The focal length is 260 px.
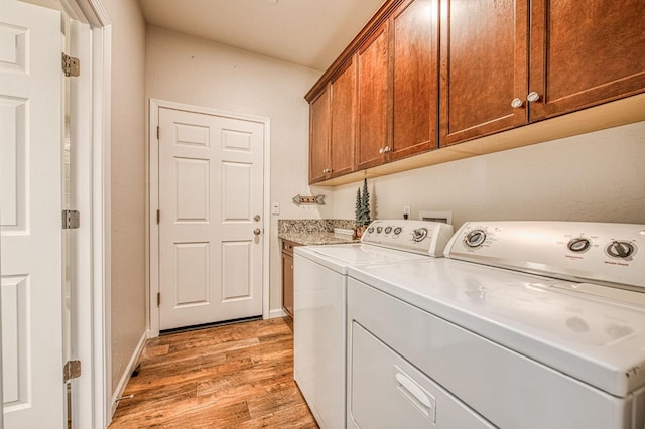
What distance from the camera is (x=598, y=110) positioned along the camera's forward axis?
2.59 ft

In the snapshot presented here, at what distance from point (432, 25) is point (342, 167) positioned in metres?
1.07

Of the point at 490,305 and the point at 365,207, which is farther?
the point at 365,207

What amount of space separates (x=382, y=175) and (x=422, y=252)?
0.96 meters

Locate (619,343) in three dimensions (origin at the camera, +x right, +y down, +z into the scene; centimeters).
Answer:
(48, 21, 42)

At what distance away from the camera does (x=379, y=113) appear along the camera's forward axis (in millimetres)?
1657

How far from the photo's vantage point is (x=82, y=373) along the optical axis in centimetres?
124

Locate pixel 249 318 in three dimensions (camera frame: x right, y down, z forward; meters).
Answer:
(-0.73, 1.05, 2.59)

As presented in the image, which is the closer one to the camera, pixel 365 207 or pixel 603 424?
pixel 603 424

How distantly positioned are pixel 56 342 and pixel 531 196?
225cm

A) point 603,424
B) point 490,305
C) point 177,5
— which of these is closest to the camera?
point 603,424

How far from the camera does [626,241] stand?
2.42 ft

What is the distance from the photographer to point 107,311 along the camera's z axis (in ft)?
4.30

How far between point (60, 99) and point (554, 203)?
7.27 feet

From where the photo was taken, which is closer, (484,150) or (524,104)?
(524,104)

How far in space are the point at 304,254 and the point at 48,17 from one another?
5.25 feet

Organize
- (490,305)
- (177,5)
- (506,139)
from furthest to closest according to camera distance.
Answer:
1. (177,5)
2. (506,139)
3. (490,305)

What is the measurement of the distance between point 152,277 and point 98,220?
1.18 metres

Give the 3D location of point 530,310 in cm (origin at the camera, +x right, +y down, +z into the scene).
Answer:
(45, 21, 56)

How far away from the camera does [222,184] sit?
2.49 m

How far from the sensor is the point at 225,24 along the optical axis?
2188 millimetres

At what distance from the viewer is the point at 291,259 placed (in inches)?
92.7

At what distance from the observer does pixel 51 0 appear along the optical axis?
1380mm
